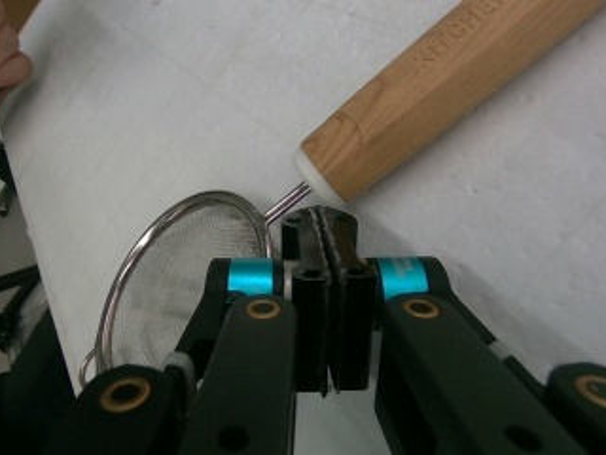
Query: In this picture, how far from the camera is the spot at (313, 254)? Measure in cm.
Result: 8.0
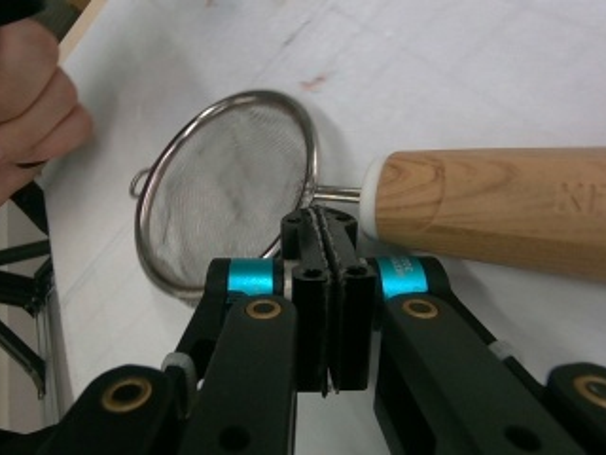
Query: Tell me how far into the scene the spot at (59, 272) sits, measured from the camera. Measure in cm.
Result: 18.9
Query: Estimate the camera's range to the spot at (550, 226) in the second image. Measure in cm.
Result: 7.4
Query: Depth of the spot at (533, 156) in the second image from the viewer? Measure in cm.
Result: 8.0
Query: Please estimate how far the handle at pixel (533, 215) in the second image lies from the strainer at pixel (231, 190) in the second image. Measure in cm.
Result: 8.9
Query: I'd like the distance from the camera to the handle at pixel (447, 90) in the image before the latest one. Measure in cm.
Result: 9.7
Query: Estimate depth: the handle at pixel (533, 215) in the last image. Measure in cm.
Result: 7.6
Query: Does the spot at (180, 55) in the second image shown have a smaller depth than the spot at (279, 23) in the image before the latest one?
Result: no
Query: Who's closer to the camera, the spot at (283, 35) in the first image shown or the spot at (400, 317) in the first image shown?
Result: spot at (400, 317) in the first image shown
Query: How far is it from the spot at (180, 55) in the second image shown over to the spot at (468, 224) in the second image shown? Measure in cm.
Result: 16.6
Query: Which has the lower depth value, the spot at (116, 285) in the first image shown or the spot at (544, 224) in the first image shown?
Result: spot at (544, 224) in the first image shown
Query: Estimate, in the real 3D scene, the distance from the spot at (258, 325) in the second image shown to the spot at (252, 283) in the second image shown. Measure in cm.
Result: 1.9
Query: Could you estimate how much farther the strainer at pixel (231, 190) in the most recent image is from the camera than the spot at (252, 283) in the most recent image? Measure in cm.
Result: 5.7
